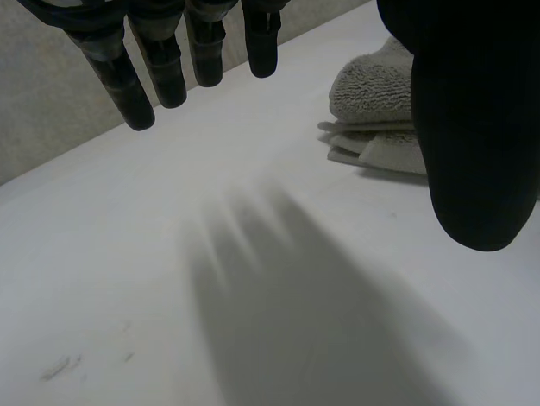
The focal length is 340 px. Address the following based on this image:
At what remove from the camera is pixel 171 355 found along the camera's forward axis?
182 mm

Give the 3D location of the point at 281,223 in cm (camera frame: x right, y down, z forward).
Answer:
(0.8, 1.4, 23.6)

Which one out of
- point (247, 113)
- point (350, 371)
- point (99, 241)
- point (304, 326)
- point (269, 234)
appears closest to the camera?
point (350, 371)

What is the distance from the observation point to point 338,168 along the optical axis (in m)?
0.26

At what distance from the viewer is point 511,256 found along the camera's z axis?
0.16 meters

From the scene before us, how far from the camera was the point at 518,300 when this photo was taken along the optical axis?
14.0cm

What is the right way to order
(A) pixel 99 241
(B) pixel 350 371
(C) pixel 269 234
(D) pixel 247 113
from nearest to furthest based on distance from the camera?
(B) pixel 350 371 < (C) pixel 269 234 < (A) pixel 99 241 < (D) pixel 247 113

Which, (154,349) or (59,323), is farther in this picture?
(59,323)

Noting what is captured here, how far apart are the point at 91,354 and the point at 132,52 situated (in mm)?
593

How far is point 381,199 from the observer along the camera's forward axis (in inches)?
8.61

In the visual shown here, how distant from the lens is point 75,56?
0.61 metres

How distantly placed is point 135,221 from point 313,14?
624mm

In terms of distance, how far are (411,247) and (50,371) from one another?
0.739 ft

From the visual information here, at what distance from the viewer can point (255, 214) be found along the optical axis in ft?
0.84

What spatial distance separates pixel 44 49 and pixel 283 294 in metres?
0.65

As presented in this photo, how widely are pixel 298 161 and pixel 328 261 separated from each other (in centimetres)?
12.2

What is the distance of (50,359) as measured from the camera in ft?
0.70

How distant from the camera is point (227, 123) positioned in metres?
0.44

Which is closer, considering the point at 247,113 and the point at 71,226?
the point at 71,226

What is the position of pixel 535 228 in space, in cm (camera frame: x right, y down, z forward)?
(13.0, 1.2, 16.3)

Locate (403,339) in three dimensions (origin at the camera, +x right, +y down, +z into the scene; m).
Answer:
(0.057, 0.059, 0.143)

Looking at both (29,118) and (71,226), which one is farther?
(29,118)

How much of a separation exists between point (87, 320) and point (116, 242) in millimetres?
83
